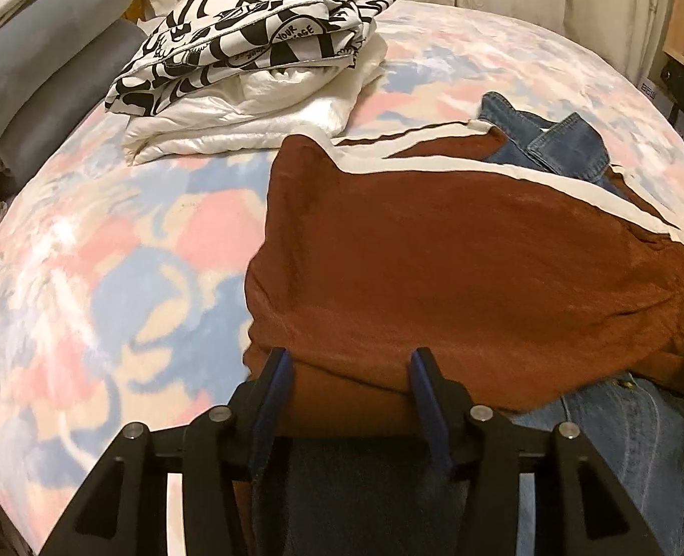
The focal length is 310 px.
Q1. Please report the distance between the lens and point 398,177.
A1. about 24.0 centimetres

Q2. Which of point 451,362 and point 443,210 is at the greater distance from the camera?
A2. point 443,210

Q3. What's the camera's distance to point 499,331?
A3. about 16.7 centimetres

Q4. Between point 398,177 and point 443,210, how far is it?
A4. about 5.0 centimetres

Q5. How far is point 410,197 from me, looking through this camera?
A5. about 22.6 centimetres

